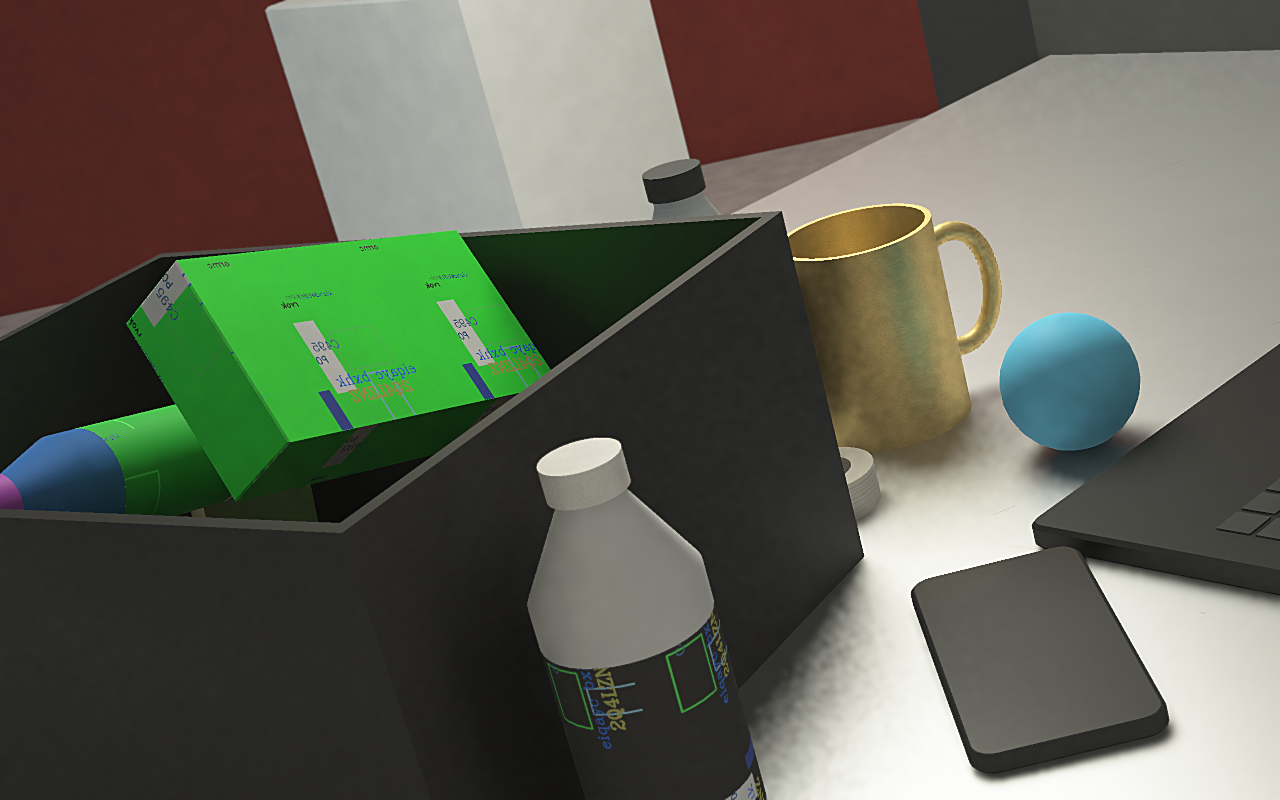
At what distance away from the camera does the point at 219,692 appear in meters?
0.744

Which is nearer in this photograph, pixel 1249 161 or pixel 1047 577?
pixel 1047 577

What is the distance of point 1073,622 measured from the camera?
825 millimetres

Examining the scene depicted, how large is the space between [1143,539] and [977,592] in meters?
0.074

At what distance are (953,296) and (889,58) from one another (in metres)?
3.224

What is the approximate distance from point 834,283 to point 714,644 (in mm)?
351

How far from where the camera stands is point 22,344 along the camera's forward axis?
104.2cm

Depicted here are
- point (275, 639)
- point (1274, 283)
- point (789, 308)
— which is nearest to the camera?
point (275, 639)

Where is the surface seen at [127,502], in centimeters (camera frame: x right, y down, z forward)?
(-22.7, 4.5, 90.7)

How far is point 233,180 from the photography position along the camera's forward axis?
4.680 metres

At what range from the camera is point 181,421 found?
943 millimetres

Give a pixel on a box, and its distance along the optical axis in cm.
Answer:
(332, 355), 86.0 cm

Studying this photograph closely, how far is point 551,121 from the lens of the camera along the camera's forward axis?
102.06 inches

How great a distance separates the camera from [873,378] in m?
1.041

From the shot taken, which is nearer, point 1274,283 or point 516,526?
point 516,526

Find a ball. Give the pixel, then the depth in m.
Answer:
[1069, 381], 0.958 m

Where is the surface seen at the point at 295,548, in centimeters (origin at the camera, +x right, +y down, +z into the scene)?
(-11.5, 5.0, 68.5)

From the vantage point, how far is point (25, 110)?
4.680 metres

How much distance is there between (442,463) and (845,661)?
0.233 m
